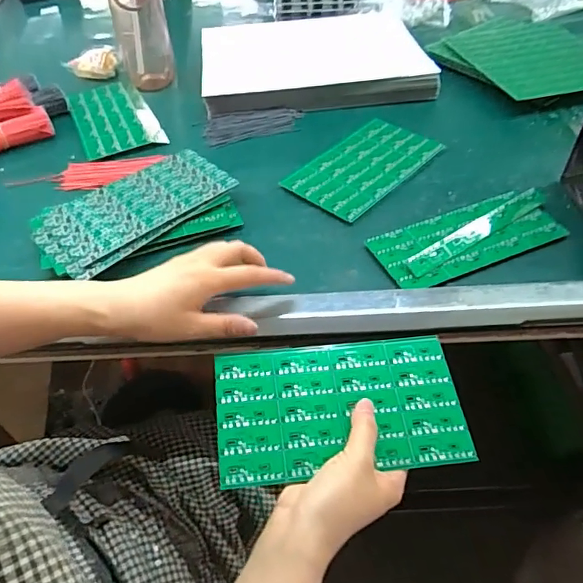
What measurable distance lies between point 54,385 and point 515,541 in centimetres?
101.1

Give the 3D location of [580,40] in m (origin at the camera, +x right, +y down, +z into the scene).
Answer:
(0.438, -0.381, 0.758)

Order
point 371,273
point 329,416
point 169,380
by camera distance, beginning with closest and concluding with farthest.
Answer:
point 329,416
point 371,273
point 169,380

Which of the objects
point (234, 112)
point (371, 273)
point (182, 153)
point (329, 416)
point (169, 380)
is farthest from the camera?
point (169, 380)

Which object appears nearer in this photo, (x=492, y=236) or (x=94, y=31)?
(x=492, y=236)

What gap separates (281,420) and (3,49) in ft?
3.606

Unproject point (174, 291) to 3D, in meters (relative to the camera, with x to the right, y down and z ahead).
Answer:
(-0.092, 0.000, 0.387)

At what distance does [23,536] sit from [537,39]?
2.948 feet

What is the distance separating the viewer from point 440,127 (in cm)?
65.0

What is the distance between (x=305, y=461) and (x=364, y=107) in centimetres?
50.8

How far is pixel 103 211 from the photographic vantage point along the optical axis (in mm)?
513

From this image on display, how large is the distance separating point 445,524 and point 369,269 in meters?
0.738

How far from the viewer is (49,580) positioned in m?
0.226

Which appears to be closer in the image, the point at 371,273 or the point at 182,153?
the point at 371,273

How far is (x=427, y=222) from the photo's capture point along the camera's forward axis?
1.719 ft

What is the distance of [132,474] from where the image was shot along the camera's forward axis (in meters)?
0.468

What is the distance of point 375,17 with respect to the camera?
2.682 ft

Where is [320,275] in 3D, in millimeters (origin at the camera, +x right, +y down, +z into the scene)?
(27, -16, 480)

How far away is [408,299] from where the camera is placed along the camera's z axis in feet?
1.454

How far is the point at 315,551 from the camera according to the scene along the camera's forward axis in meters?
0.315

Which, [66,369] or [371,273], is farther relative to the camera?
[66,369]

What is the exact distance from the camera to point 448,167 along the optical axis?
59.3 cm

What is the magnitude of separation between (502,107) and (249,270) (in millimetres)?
476
